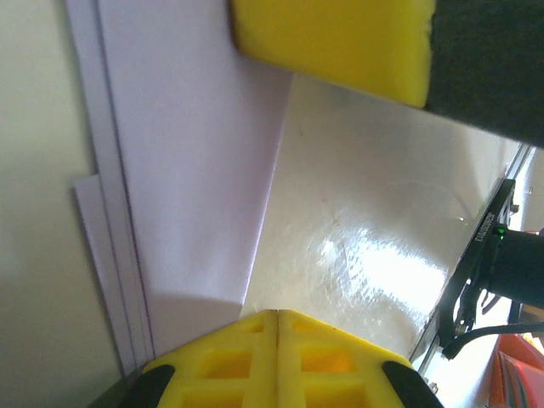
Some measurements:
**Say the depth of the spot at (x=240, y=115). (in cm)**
7.5 cm

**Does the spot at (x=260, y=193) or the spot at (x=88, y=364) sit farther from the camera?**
the spot at (x=260, y=193)

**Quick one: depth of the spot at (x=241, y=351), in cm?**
7.1 cm

